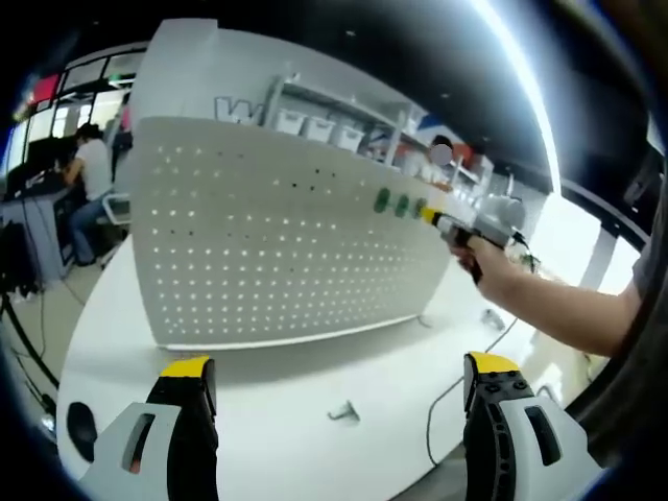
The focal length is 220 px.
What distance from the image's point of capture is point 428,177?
1762mm

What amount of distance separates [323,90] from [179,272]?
224.9 centimetres

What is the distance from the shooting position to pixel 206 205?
23.4cm

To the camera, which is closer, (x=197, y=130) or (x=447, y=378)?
(x=197, y=130)

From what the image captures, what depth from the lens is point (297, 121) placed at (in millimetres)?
1848

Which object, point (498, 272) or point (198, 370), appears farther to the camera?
point (498, 272)

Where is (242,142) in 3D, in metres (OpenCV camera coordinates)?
(-0.110, -0.132, 0.219)

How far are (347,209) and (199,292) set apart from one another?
0.26 m

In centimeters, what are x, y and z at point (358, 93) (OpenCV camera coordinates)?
(29.9, -222.0, 245.1)

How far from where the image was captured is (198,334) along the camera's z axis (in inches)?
12.34

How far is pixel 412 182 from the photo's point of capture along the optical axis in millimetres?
375

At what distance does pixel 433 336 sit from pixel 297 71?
296.6cm

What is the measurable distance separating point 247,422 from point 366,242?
1.190ft

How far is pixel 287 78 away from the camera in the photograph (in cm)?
155.5

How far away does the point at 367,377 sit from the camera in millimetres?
398

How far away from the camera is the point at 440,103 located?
2.57 metres

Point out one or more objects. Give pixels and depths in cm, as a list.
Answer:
- white pegboard [271,251]: 31.1 cm
- white table [292,391]: 32.3 cm
- small metal hook [342,414]: 30.5 cm

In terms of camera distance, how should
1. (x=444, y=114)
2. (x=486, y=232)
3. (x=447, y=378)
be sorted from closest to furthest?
(x=486, y=232) < (x=447, y=378) < (x=444, y=114)
